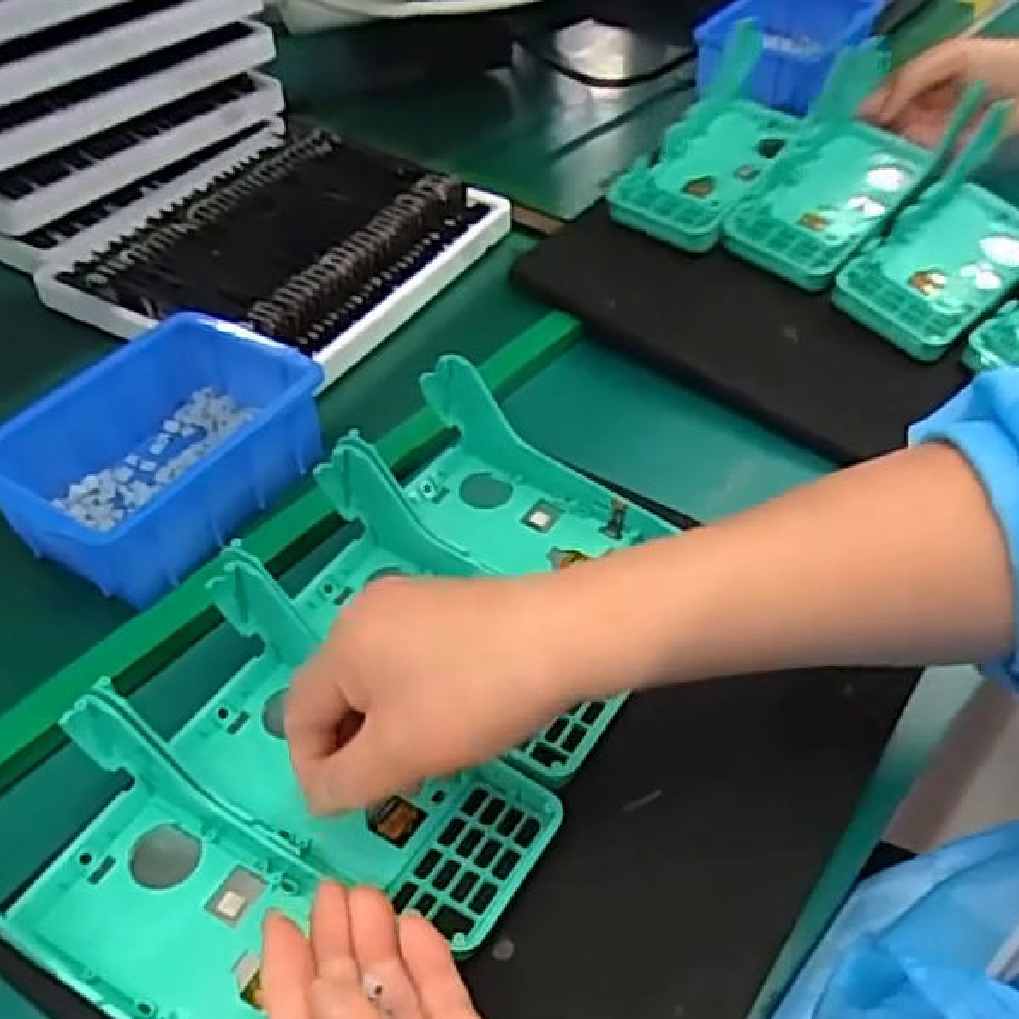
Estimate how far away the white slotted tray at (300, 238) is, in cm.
60.8
